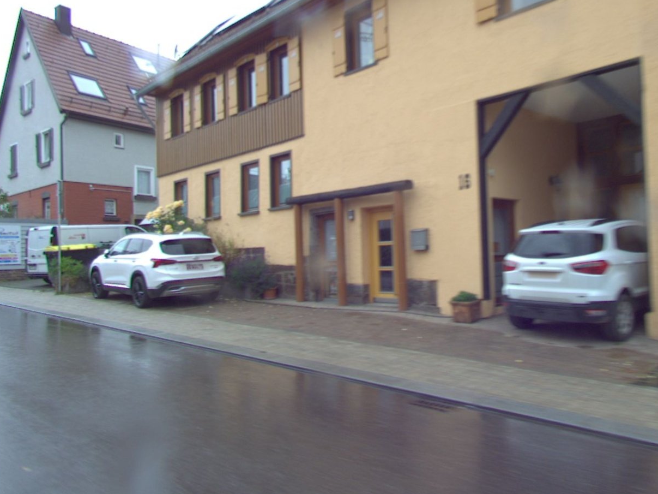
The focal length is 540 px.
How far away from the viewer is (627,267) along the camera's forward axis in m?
7.24

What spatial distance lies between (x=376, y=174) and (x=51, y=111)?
20.2m

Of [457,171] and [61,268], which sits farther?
[61,268]

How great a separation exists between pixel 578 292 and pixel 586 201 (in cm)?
540

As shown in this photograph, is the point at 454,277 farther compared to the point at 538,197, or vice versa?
the point at 538,197

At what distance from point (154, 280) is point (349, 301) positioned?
169 inches

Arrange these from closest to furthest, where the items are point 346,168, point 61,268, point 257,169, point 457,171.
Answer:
point 457,171
point 346,168
point 257,169
point 61,268

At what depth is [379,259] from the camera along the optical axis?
37.8ft

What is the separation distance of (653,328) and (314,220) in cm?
752

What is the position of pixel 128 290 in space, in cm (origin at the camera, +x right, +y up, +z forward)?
(-461, -98, 1314)

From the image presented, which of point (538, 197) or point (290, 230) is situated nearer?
point (538, 197)

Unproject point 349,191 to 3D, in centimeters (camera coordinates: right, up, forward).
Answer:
(45, 114, 1143)

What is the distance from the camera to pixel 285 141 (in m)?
13.5

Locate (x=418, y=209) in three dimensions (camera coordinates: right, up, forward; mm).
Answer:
(1743, 691, 10322)

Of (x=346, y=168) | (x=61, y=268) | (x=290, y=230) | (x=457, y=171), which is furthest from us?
(x=61, y=268)

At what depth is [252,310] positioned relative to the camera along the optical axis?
11.9 metres

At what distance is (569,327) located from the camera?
25.9 feet

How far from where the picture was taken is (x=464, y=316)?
9.14 m

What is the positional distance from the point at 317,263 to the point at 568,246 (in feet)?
21.9

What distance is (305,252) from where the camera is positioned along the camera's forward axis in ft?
42.3

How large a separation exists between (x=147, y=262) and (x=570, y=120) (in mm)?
9884

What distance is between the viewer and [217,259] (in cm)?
1319

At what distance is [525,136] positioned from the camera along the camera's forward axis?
34.2 ft
